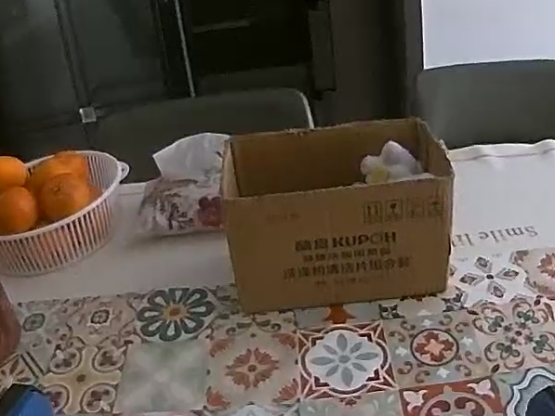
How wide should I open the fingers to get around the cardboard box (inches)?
8.9
